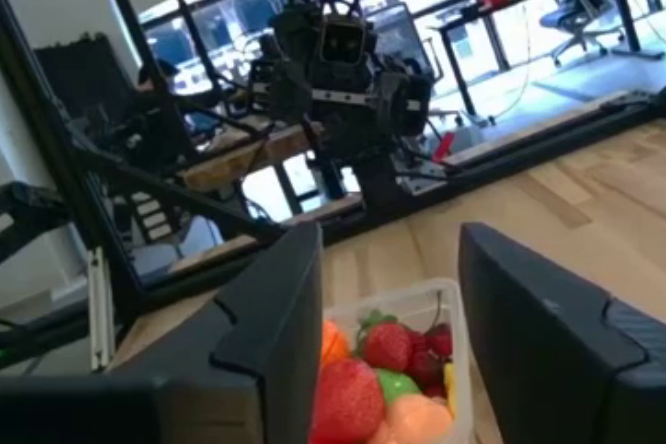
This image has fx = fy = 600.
L/R offset to the orange ball at (418, 415): right 2.6 centimeters
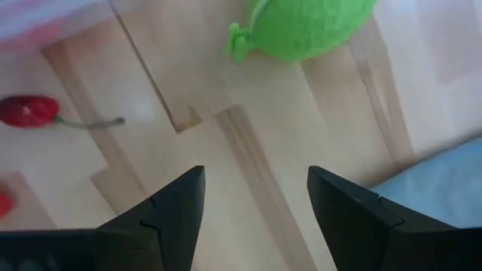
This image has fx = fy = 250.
L/R offset to the blue-grey cloth at (435, 188): right 13.0 centimeters
